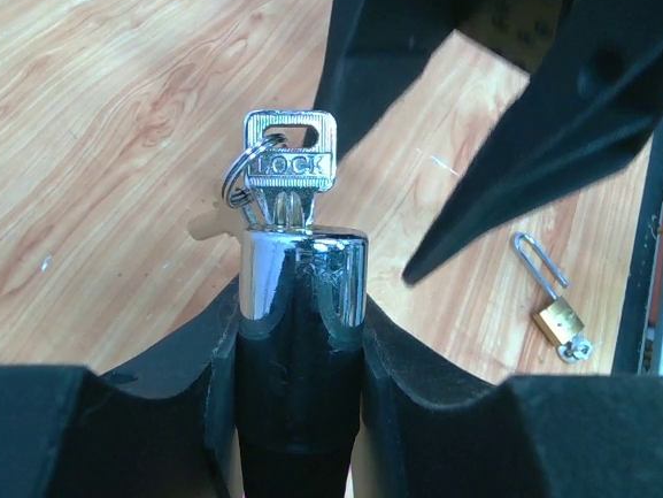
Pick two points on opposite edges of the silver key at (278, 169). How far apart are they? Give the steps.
Physical span ≈ 1.7 cm
Edges: (247, 169), (334, 169)
Span in pixels = 334 − 247 = 87 px
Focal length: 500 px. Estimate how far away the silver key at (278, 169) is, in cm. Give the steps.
Depth = focal length × physical span ÷ span in pixels = 500 × 1.7 ÷ 87 = 9.8 cm
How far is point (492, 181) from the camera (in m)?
0.125
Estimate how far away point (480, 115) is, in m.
0.434
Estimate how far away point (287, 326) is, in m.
0.088
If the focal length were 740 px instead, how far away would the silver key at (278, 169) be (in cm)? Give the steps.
Depth = focal length × physical span ÷ span in pixels = 740 × 1.7 ÷ 87 = 14.5 cm
